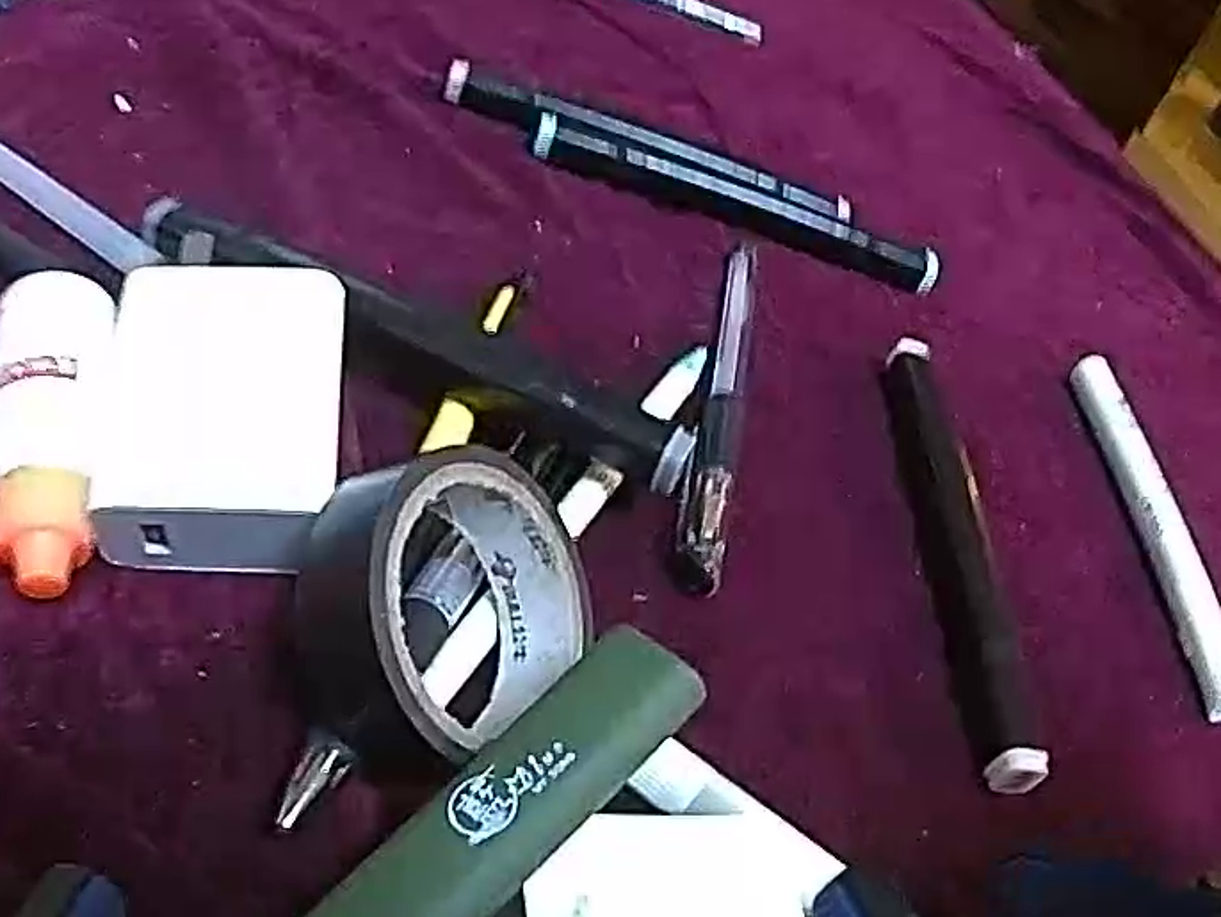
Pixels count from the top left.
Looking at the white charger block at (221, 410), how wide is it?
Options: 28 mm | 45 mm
45 mm
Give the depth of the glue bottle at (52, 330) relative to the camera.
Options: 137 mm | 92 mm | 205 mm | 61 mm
205 mm
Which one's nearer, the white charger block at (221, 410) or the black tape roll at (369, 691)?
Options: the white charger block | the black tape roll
the black tape roll
